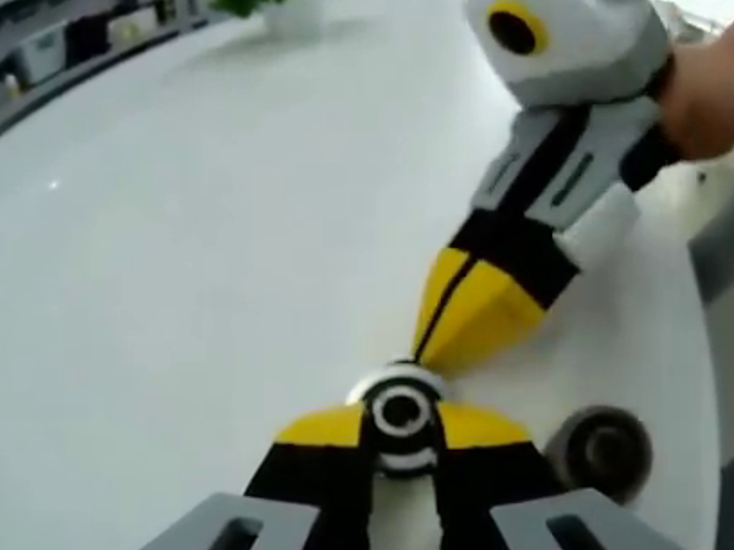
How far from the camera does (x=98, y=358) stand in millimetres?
168

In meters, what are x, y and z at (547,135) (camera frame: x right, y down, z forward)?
(0.079, -0.059, 0.145)

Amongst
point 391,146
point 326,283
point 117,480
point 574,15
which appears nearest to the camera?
point 574,15

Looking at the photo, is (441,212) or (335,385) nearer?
(335,385)

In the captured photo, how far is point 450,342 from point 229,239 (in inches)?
6.08

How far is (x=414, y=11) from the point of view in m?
0.81

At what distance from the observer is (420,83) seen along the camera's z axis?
1.313 ft

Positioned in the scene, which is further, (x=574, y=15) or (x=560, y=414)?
(x=560, y=414)

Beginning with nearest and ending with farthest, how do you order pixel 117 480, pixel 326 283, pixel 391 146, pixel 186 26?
pixel 117 480, pixel 326 283, pixel 391 146, pixel 186 26

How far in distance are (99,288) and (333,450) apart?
206 millimetres

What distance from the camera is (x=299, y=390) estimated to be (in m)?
0.16

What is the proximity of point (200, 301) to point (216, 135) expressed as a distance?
216 millimetres

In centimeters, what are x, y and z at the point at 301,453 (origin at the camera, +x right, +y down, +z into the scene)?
(-1.6, 4.2, 8.1)

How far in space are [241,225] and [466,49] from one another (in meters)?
0.49

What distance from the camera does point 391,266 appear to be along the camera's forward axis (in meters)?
0.20

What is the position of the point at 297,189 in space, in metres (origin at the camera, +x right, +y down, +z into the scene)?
(-0.049, -0.059, 0.260)

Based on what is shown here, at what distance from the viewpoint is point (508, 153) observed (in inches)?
6.46

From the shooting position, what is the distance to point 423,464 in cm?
12.0

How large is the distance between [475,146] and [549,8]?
0.19 m

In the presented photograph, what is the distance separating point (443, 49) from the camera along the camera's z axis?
1.692ft

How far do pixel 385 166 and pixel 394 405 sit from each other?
18.9 centimetres

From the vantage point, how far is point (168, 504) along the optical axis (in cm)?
12.0

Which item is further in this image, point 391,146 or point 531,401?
point 391,146
